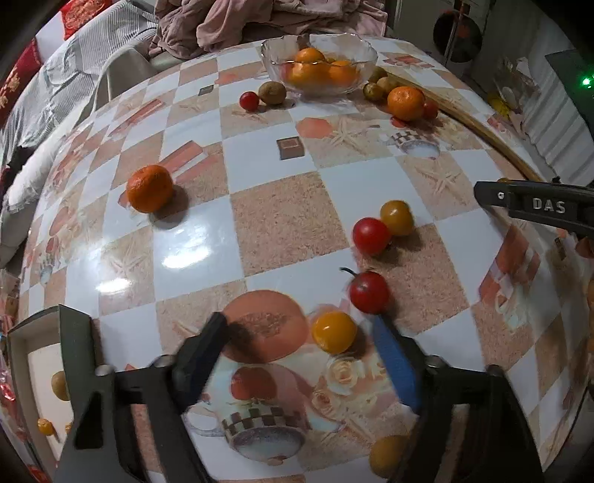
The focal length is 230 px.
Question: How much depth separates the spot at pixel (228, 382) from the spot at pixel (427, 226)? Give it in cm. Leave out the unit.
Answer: 2.9

